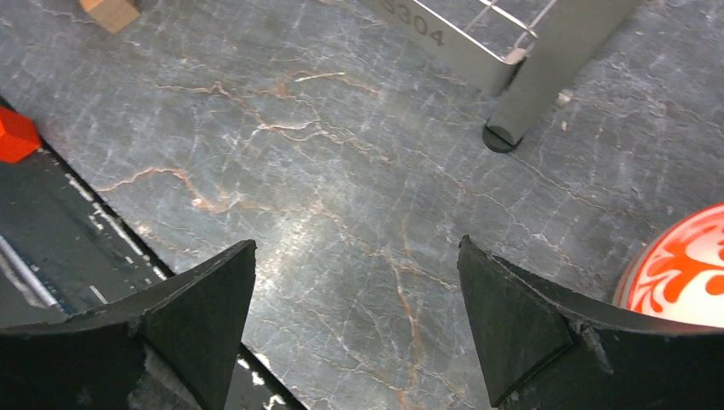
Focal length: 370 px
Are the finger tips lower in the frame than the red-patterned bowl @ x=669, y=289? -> no
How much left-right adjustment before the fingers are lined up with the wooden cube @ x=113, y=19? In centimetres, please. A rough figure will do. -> 18 left
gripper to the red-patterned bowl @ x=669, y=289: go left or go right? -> right
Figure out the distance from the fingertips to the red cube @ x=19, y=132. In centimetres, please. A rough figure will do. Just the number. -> 26
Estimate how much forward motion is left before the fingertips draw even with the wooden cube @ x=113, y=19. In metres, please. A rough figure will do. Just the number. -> 0.20
